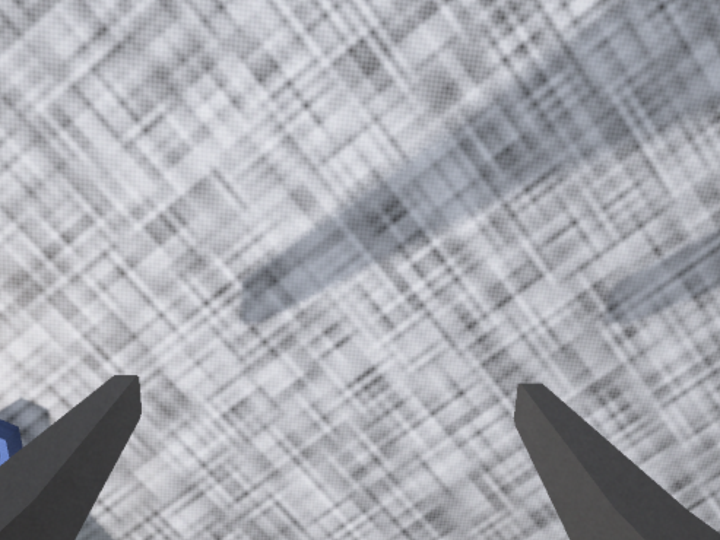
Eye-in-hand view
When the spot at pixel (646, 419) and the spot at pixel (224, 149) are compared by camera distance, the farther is the spot at pixel (646, 419).
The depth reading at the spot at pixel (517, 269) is 18.4 centimetres.
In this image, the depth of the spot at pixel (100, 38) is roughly 15.8 centimetres.
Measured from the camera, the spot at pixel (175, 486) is 19.7 centimetres away.
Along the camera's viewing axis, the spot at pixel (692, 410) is 20.1 centimetres out.
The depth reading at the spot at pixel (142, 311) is 18.0 centimetres.
